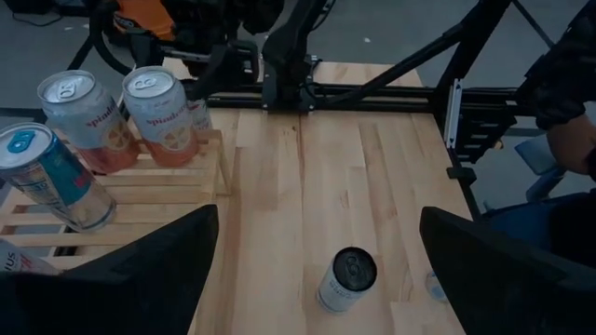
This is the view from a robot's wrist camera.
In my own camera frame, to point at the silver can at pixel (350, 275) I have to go down.
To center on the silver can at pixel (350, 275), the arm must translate right.
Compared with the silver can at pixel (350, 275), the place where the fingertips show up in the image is higher.
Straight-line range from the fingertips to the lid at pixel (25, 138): 29.3 cm.
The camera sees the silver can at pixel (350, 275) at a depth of 35.7 cm.
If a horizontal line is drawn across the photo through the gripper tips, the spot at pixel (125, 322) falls below it.
